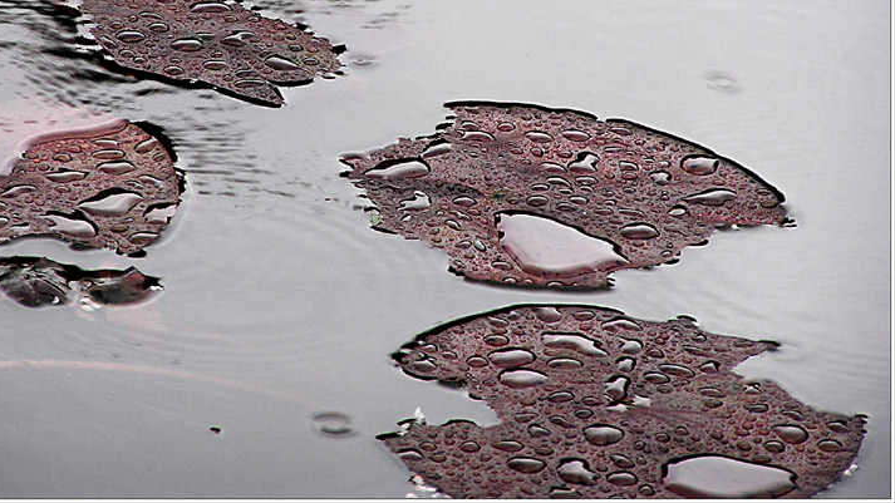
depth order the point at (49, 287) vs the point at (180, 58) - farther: The point at (180, 58)
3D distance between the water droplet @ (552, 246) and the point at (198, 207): 12.2 centimeters
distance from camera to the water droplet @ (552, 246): 54.6 centimeters
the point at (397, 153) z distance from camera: 57.9 centimeters
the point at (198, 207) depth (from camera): 54.9 centimeters
